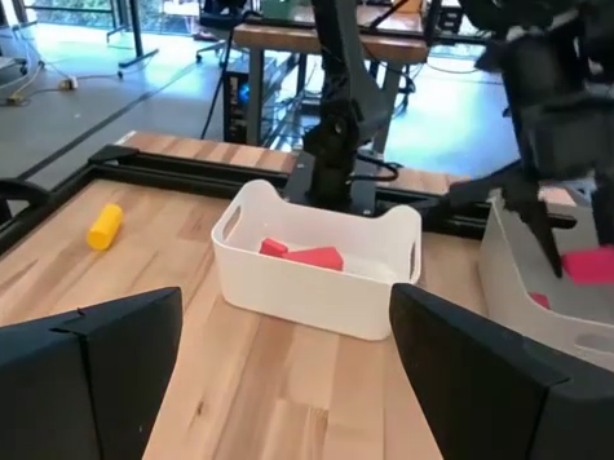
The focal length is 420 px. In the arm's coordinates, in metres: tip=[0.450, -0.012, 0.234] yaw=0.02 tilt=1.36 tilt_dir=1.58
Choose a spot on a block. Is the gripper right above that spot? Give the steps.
Block: pixel (592, 268)
Going straight down, the gripper lands: below the picture
Gap right in the picture ≈ 0.283 m
Gap up in the picture ≈ 0.192 m
Picture right, in the arm's axes = (cos(yaw), sin(yaw)) = (cos(0.02), sin(0.02)) = (1.000, 0.020)
Picture up, in the arm's axes = (-sin(yaw), cos(yaw)) = (-0.020, 1.000)
Move = gap right × picture right + gap up × picture up = 0.283 × (1.000, 0.020) + 0.192 × (-0.020, 1.000) = (0.279, 0.198) m
Goal = tip + move = (0.450, -0.012) + (0.279, 0.198) = (0.729, 0.186) m
Length of the move = √(0.279² + 0.198²) = 0.342 m
Lined up (within 0.02 m)? 0.342 ≥ 0.02, so no
